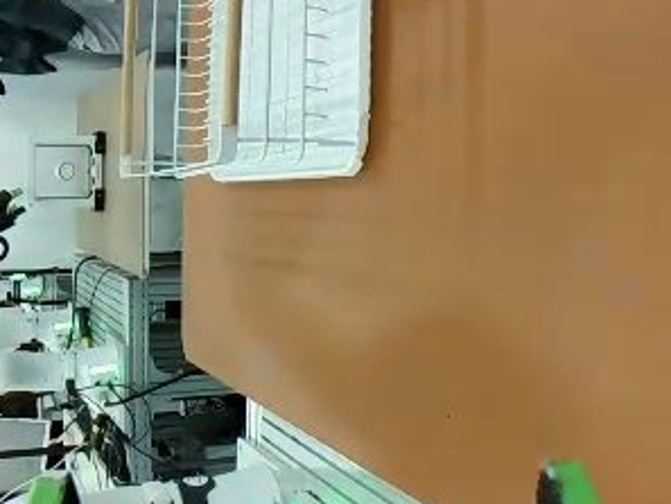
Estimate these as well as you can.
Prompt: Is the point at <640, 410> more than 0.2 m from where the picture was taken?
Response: yes

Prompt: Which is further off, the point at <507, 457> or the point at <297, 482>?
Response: point at <297, 482>

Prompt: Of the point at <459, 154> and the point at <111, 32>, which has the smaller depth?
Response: point at <459, 154>

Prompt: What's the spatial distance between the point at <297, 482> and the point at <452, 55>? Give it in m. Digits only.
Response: 0.676

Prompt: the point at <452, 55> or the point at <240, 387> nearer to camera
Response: point at <452, 55>

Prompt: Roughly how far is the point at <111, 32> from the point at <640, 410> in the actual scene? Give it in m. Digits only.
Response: 2.943

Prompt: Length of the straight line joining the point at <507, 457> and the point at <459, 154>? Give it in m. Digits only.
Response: 0.236

